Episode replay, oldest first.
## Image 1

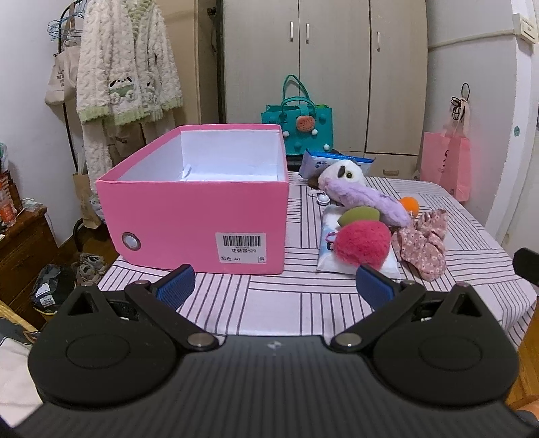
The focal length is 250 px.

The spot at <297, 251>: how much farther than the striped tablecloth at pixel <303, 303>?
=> 75mm
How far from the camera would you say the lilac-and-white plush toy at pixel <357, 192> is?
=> 311mm
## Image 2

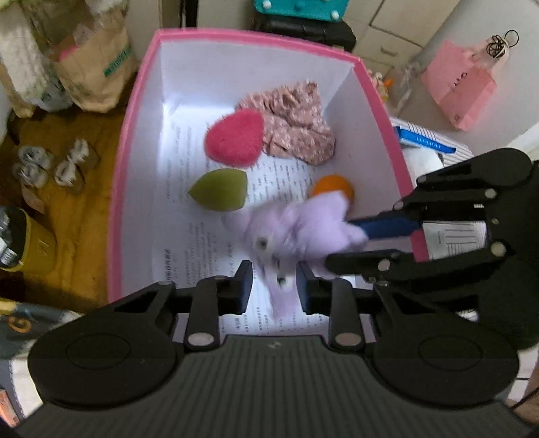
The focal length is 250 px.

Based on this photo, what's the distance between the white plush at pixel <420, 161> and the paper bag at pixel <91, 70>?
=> 975mm
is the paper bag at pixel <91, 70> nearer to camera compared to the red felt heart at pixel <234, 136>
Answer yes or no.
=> no
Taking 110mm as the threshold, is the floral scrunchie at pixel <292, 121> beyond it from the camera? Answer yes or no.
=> yes
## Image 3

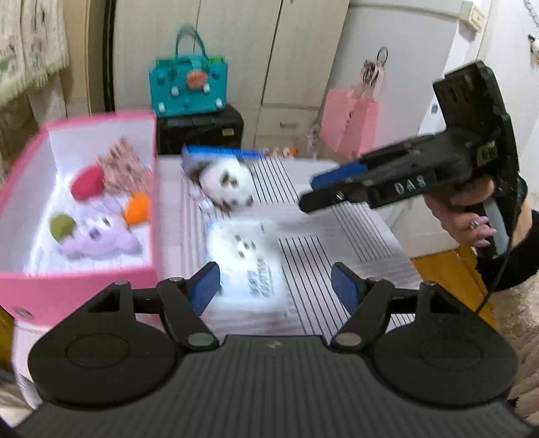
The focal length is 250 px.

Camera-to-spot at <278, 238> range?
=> 366mm
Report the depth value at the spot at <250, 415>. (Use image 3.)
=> 34mm
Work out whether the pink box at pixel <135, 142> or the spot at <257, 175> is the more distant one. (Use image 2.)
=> the spot at <257, 175>
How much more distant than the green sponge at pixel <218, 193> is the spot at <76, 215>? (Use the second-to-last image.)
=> 577mm
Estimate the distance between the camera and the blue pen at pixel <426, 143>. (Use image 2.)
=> 266mm
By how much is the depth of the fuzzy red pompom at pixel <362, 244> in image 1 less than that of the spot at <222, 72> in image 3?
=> 617mm
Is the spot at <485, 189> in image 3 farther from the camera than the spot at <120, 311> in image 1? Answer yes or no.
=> yes
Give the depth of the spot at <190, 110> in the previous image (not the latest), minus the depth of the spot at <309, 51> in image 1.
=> -746mm
